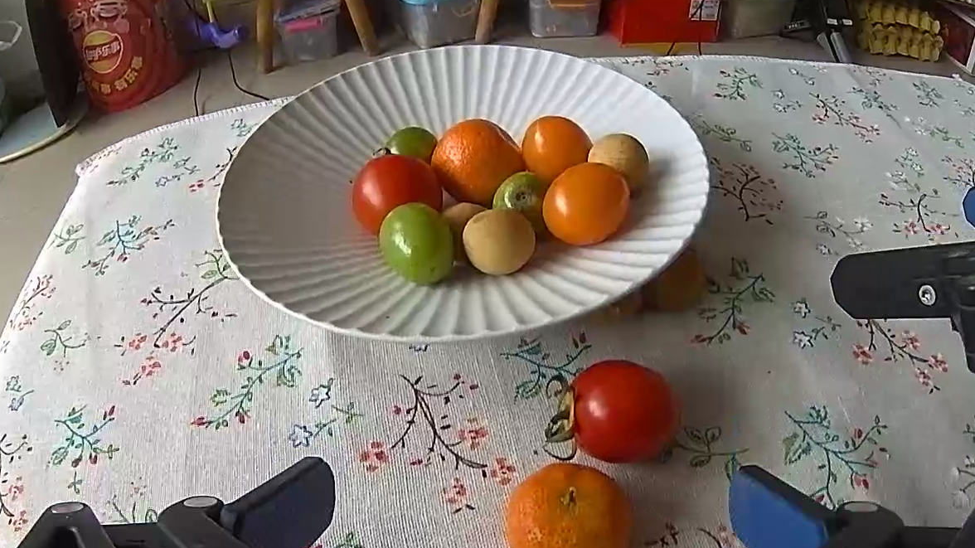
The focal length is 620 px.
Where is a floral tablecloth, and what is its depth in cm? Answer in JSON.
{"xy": [137, 355], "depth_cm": 23.0}
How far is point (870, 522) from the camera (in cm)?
8.5
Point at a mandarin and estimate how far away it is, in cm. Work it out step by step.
Position in the image: (568, 522)
Endpoints: (504, 524), (633, 524)
Size in the image = 633 - 504 = 129 px
True size ~ 3.6 cm
Distance = focal length * true size / size in the image = 620 * 3.6 / 129 = 17.3 cm
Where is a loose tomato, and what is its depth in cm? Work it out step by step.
Position in the image: (623, 410)
Endpoints: (573, 411), (677, 411)
Size in the image = 677 - 573 = 104 px
True size ~ 3.4 cm
Distance = focal length * true size / size in the image = 620 * 3.4 / 104 = 20.3 cm
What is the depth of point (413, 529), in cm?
18.6
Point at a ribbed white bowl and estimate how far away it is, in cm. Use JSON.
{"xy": [286, 255], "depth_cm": 22.4}
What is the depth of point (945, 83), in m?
0.43
